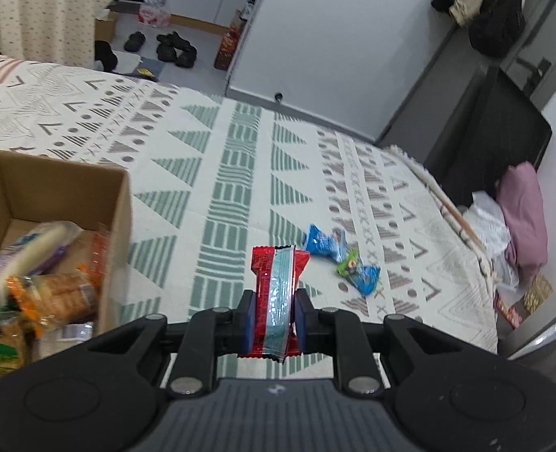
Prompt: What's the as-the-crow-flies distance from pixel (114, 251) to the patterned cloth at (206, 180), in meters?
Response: approx 0.237 meters

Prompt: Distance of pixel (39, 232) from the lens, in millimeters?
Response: It's about 217 millimeters away.

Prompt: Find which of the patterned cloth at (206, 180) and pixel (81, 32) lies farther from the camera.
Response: That would be pixel (81, 32).

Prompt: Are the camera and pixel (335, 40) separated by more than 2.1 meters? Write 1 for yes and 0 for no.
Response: 0

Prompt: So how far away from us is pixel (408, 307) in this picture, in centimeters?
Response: 39.3 centimeters, roughly.

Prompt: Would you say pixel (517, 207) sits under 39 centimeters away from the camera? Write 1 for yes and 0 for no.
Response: 0

